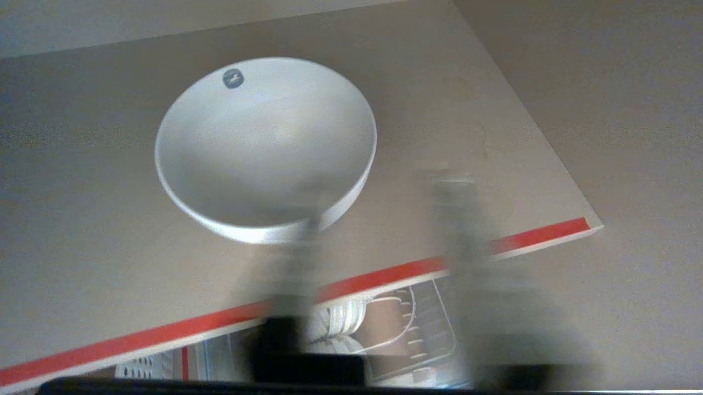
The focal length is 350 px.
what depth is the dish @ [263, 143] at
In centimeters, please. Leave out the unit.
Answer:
21.1
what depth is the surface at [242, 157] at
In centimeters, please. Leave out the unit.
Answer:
20.5
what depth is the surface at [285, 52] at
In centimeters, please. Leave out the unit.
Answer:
31.6
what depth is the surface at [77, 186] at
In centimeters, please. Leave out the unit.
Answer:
24.7
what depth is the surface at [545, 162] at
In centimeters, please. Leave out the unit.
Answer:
25.7
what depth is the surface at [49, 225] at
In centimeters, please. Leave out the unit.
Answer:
23.3
